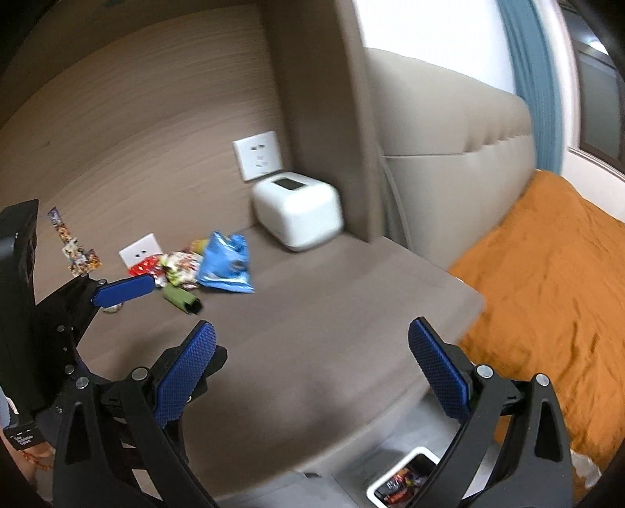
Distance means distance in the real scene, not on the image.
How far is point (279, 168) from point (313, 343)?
14.42 inches

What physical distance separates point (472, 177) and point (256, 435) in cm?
76.6

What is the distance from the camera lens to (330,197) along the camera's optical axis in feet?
1.238

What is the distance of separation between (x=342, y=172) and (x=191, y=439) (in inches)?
16.21

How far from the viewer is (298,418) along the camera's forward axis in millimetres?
188

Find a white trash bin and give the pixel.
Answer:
[402,483]

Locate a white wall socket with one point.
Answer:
(141, 248)

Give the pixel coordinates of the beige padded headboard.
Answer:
(449, 176)

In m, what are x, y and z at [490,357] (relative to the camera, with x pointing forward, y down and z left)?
(0.436, 0.252, -0.450)

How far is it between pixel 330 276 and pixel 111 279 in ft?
1.492

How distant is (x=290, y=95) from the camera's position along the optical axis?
0.369 metres

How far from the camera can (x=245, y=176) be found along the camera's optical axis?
17.73 inches

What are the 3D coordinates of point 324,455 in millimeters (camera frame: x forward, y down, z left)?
(157, 174, -12)

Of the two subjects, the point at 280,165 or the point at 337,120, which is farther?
the point at 280,165

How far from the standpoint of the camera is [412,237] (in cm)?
57.0

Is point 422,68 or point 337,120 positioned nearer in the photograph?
point 337,120

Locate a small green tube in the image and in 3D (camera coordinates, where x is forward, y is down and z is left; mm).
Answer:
(182,299), at (315, 63, 192)

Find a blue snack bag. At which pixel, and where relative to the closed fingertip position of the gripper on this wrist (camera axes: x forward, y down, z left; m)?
(227, 262), offset (0.192, -0.029, 0.119)

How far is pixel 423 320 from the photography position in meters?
0.102

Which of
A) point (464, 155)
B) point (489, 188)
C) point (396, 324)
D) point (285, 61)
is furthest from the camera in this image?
point (489, 188)

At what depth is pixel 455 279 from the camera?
0.947 ft

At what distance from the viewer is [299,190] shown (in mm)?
371
